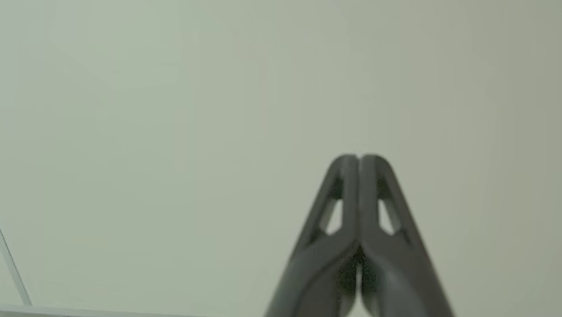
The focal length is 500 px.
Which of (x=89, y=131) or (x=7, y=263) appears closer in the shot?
(x=89, y=131)

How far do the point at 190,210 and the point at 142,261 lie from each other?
17.3 centimetres

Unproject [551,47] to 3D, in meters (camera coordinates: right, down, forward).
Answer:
(0.385, -0.160, 0.654)

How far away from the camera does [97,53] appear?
79.0 centimetres

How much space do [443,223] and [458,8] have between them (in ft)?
1.239

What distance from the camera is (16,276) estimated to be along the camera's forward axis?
3.570ft

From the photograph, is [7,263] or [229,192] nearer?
[229,192]

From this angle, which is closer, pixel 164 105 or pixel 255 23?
pixel 255 23

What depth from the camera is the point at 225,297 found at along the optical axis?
40.37 inches

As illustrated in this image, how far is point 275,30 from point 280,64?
5.1 cm

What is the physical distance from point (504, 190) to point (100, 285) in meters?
0.803

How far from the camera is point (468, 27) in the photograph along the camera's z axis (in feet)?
2.183

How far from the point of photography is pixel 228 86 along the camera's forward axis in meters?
0.783

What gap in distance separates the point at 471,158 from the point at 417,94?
0.146 m

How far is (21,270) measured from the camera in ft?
3.532

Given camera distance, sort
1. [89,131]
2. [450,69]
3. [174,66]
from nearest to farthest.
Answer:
[450,69] → [174,66] → [89,131]

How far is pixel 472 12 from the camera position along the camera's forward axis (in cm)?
65.3

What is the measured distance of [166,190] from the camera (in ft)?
2.983

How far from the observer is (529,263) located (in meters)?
0.859

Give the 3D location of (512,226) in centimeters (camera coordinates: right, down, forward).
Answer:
(40.6, 12.1, 82.3)

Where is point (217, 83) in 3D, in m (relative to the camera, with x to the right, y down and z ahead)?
(-0.095, -0.115, 0.783)

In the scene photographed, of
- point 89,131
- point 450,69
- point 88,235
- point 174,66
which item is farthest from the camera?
point 88,235

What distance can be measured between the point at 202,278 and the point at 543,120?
27.17 inches
